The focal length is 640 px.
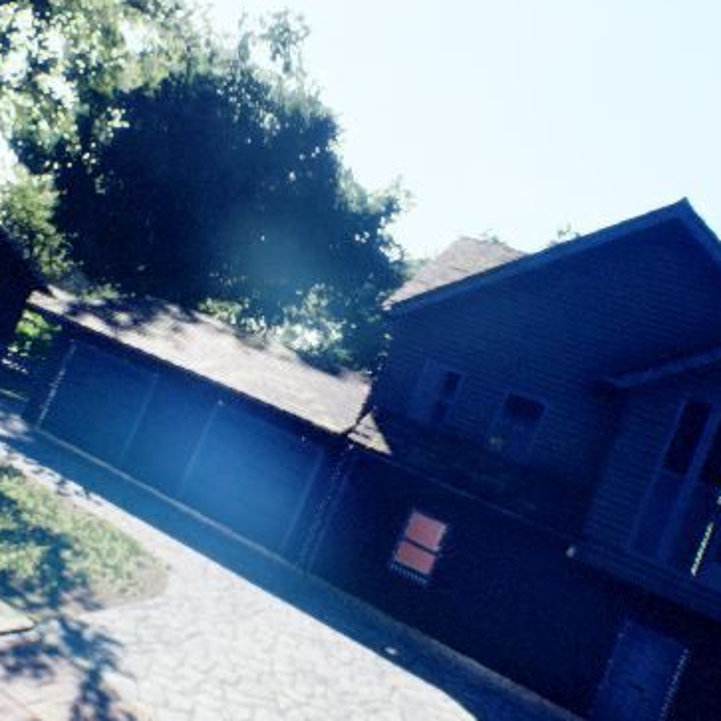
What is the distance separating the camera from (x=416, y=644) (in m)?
13.7

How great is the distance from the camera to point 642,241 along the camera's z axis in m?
16.1

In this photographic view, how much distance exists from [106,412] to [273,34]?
3344cm

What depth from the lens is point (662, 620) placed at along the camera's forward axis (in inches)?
559

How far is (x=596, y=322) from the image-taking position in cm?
1587

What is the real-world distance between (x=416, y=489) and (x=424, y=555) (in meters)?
10.3

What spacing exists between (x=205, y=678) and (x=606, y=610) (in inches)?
395

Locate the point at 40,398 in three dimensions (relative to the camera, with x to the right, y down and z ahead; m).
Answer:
(-10.09, 1.17, 18.67)

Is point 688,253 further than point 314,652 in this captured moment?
Yes

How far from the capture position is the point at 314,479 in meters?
16.3

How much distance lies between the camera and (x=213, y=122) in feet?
143

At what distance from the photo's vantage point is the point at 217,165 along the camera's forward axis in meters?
42.6

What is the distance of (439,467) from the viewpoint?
1477cm

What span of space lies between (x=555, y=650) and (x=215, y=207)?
39047mm

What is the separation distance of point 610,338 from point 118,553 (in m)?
11.8

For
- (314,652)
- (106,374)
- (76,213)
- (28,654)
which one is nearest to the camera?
(28,654)

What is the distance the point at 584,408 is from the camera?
50.8 feet

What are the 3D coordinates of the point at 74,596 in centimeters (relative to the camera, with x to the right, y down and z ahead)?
(-377, 310, 782)

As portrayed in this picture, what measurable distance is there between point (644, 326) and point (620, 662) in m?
7.30

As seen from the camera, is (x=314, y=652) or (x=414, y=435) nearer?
(x=314, y=652)

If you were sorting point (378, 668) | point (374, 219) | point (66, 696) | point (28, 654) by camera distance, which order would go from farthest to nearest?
1. point (374, 219)
2. point (378, 668)
3. point (28, 654)
4. point (66, 696)

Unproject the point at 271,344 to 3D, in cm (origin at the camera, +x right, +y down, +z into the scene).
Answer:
(-329, -57, 2234)
